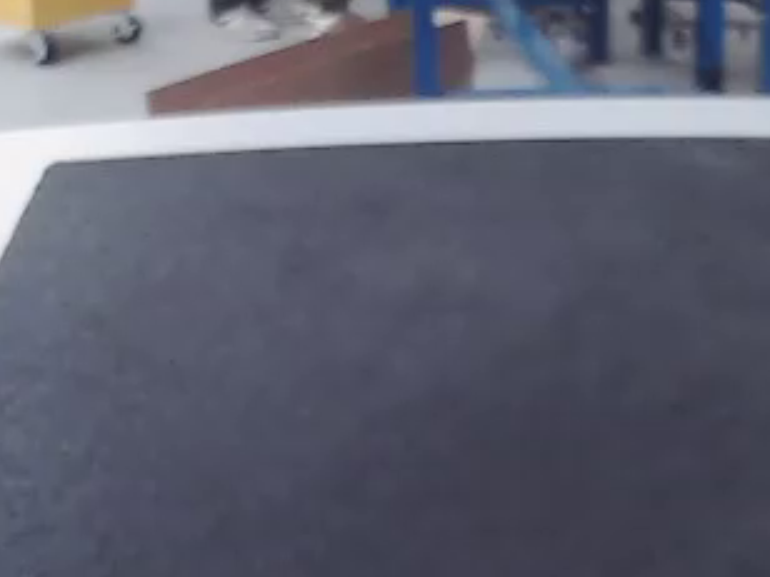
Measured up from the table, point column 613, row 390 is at 0 cm.
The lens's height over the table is 28 cm.
